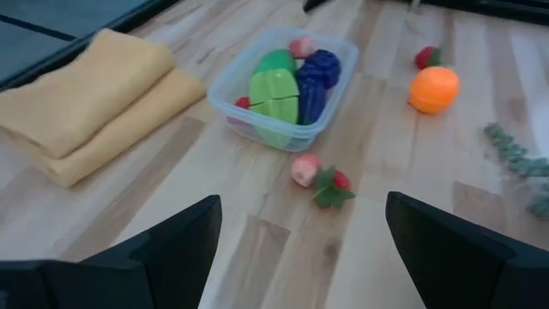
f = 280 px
What's the approach-axis offset to the strawberry near column 427, row 58 from the fingertips, in centimetres? Digits only.
31.2
Tell me the sideways distance I'd have to cover to line up with the strawberry near column 427, row 58. Answer in centimetres. Digits only. Positive means right.
19.8
Identify whether the end effector should move up or down in the wrist image to point at the strawberry near column 427, row 58.
up
